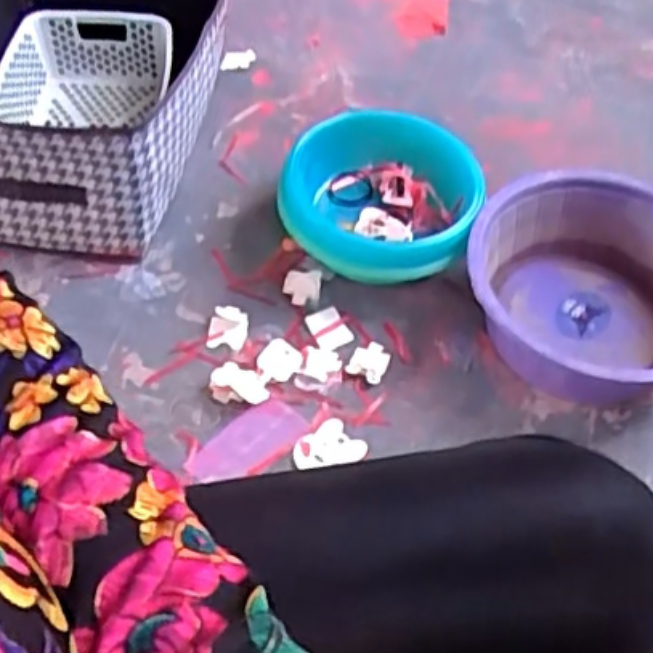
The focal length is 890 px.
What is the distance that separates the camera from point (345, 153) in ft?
3.595

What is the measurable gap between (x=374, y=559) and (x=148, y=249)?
74.4 cm

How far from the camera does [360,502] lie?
0.421m

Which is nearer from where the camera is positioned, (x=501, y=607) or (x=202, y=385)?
(x=501, y=607)

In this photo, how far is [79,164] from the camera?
0.983m

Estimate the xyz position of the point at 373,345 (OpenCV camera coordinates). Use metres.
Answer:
(0.053, 0.022, 1.000)

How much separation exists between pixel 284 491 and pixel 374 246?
22.65 inches

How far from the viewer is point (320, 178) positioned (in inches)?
43.87

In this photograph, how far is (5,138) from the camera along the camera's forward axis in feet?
3.180

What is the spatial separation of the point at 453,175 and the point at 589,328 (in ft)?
0.790

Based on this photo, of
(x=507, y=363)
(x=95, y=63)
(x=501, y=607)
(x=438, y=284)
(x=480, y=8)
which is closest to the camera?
(x=501, y=607)

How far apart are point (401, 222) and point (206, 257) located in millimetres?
238

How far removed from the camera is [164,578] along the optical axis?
11.42 inches

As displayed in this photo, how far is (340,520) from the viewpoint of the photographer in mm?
421

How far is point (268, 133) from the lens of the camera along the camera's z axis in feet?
4.084

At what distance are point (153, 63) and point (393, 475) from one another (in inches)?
39.39

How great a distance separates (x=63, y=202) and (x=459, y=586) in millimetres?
769

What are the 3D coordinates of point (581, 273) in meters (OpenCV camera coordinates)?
(0.307, -0.064, 1.060)

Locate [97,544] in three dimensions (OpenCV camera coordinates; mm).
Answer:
(-74, 71, 293)

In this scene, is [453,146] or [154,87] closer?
[453,146]

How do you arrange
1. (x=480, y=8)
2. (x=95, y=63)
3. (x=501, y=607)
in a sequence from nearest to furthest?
(x=501, y=607) < (x=95, y=63) < (x=480, y=8)

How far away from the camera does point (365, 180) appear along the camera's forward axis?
1.106 m

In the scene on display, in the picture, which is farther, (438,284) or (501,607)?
(438,284)
